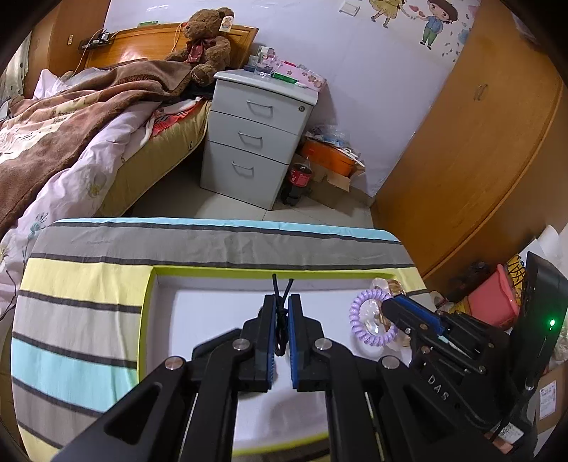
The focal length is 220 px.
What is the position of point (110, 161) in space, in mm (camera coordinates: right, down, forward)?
(-396, -193, 366)

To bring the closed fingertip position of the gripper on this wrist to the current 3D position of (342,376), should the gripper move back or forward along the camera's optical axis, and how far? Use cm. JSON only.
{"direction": "back", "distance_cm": 7.2}

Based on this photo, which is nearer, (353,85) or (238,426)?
(238,426)

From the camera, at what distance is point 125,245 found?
195 millimetres

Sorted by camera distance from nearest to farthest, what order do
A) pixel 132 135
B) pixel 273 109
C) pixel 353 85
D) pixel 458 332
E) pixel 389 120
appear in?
pixel 458 332 < pixel 132 135 < pixel 273 109 < pixel 353 85 < pixel 389 120

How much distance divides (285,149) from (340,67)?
64.6 cm

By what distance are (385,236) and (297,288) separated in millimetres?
224

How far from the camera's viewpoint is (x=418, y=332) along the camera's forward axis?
12.6 cm

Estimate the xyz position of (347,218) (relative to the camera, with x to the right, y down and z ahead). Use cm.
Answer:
(39.8, -15.6, 125.0)

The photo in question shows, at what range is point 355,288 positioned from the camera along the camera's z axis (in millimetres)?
252

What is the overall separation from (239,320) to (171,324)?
0.063 metres

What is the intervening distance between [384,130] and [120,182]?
4.291ft

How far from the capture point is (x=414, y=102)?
881 millimetres

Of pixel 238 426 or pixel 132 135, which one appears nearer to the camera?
pixel 238 426

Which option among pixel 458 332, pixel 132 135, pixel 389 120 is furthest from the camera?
pixel 389 120

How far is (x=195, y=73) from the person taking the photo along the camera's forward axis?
24.70 inches

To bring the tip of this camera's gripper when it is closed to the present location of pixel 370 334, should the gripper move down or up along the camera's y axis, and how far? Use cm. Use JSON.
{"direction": "down", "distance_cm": 4.0}

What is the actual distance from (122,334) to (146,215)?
823 millimetres

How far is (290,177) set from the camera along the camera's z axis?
39.87 inches

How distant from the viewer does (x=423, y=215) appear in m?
0.780

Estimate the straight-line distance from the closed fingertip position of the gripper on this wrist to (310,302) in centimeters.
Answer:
10.5

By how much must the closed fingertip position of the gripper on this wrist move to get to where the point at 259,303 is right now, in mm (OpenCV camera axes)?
(-21, 23, 78)

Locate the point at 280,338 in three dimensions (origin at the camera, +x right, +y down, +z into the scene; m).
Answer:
(0.000, 0.054, 0.118)

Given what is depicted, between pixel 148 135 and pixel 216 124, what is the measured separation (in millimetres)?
321

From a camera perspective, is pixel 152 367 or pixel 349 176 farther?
pixel 349 176

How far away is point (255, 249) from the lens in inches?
9.86

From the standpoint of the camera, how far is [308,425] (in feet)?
0.464
